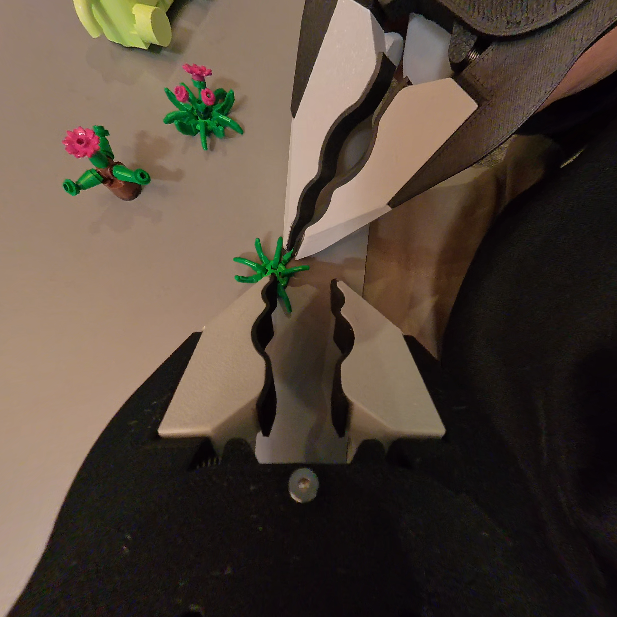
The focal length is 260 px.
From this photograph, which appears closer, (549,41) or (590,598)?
(549,41)

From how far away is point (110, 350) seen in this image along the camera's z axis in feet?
0.469

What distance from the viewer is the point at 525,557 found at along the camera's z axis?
0.044 metres

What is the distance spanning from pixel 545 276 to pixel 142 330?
213mm

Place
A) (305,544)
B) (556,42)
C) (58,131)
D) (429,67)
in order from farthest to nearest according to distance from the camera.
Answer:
1. (58,131)
2. (429,67)
3. (556,42)
4. (305,544)

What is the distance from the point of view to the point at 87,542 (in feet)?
0.150

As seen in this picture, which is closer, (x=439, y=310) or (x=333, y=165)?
(x=333, y=165)

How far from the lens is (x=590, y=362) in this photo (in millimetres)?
116

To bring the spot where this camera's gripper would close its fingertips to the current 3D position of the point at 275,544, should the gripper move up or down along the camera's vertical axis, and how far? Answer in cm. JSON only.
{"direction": "down", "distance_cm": 5.3}

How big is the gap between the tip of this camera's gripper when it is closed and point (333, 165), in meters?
0.062

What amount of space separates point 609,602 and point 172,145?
0.318 metres

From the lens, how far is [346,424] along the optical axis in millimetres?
77

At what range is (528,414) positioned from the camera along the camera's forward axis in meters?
0.126

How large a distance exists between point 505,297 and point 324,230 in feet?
0.336

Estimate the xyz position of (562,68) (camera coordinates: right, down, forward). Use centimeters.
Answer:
(7.1, -6.7, 7.2)

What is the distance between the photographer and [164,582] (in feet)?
0.128

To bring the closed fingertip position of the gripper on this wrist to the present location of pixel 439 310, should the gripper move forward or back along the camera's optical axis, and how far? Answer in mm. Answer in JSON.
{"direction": "forward", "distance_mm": 25}

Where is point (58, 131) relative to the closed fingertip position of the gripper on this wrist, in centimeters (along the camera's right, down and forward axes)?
(-15.0, -9.2, 0.3)

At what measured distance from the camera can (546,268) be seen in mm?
128

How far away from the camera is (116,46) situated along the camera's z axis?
16.7 cm

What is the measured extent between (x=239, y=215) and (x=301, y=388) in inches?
4.40

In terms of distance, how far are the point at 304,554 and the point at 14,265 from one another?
0.661 feet

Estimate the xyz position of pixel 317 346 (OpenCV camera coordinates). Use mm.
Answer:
(5, 23, 155)

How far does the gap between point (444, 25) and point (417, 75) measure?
1.7 centimetres

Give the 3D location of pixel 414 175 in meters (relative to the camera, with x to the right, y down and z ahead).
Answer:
(0.041, -0.051, 0.100)

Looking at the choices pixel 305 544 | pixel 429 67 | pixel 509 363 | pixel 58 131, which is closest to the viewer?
pixel 305 544

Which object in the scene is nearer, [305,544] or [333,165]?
[305,544]
